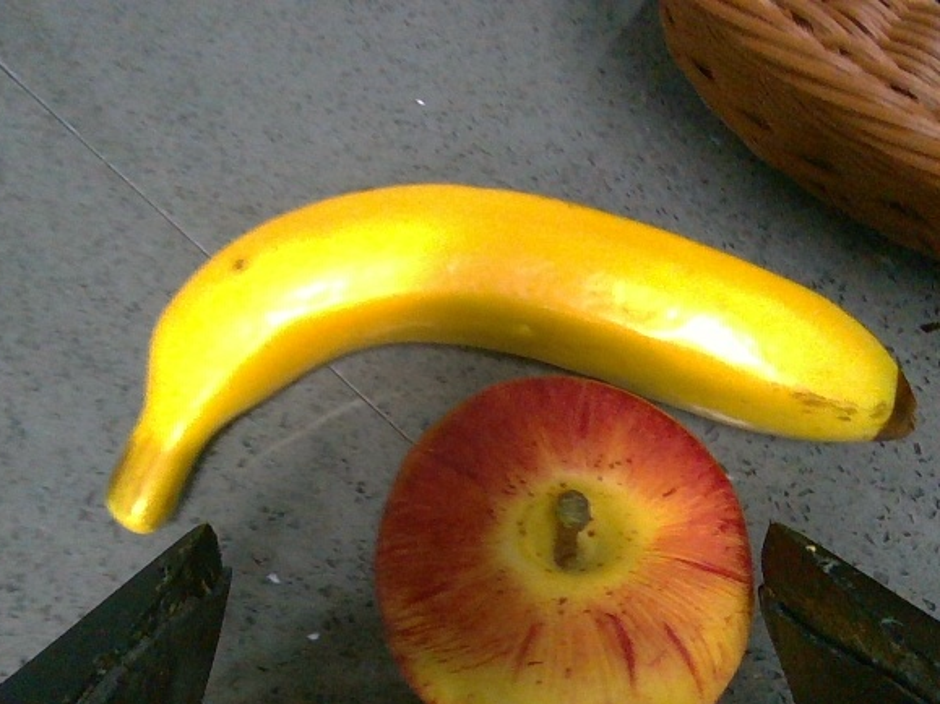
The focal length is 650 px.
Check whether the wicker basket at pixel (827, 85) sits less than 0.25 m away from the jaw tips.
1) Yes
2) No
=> 1) Yes
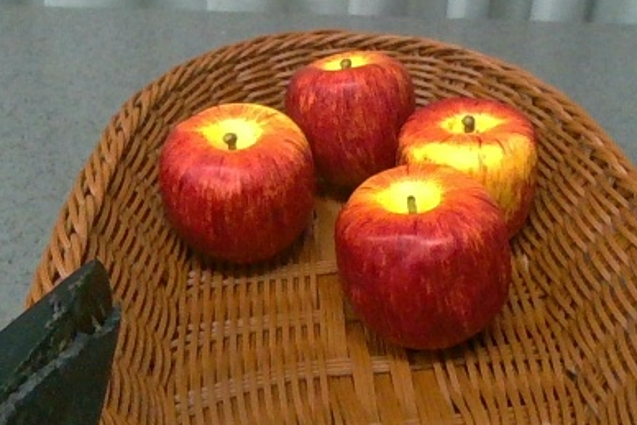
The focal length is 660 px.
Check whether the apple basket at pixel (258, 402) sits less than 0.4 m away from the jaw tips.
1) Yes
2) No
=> 1) Yes
